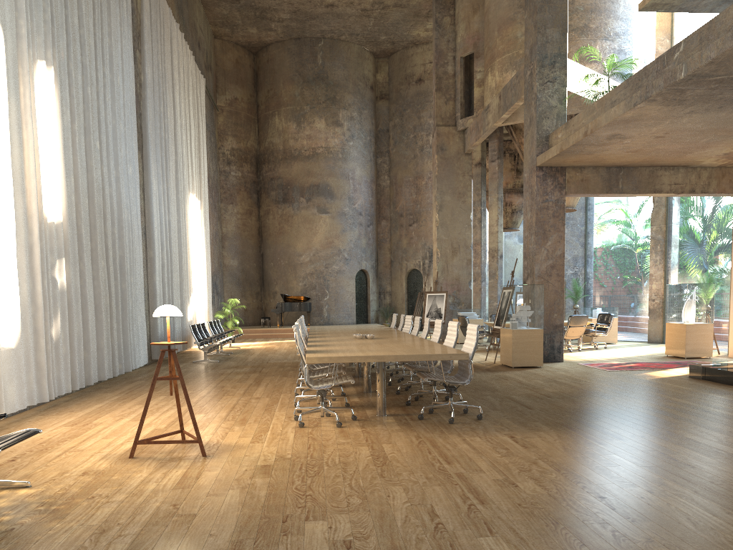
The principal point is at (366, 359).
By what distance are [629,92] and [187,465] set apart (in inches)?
321

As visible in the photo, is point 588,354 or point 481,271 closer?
point 588,354

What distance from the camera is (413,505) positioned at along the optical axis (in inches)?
156

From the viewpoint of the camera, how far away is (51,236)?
829 cm

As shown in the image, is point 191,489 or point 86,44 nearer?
point 191,489

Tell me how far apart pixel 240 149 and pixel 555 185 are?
16.6 m

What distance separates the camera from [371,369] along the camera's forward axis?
11834 millimetres

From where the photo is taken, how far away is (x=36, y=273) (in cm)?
778

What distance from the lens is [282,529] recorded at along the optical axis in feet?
11.8

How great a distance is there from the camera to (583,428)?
6.21m

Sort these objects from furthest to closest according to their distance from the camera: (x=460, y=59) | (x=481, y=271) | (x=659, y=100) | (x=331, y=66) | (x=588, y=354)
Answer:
(x=331, y=66), (x=481, y=271), (x=460, y=59), (x=588, y=354), (x=659, y=100)

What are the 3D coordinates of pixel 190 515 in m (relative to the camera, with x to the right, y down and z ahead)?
(-1.08, 0.95, 3.84)

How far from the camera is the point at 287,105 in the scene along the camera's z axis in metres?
24.9

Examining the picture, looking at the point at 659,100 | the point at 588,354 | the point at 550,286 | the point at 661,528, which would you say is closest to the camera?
the point at 661,528

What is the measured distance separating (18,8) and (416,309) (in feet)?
44.3

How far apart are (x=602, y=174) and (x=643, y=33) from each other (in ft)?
18.9

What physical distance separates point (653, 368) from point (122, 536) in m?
10.1

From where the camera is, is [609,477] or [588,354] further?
[588,354]

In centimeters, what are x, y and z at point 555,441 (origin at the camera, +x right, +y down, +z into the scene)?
(171, 73, 567)

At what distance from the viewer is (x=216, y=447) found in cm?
566

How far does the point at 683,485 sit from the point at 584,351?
11.4 m

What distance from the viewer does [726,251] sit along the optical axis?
33479 mm

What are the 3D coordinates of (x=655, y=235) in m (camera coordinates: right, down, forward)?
(7.86, -3.40, 17.12)
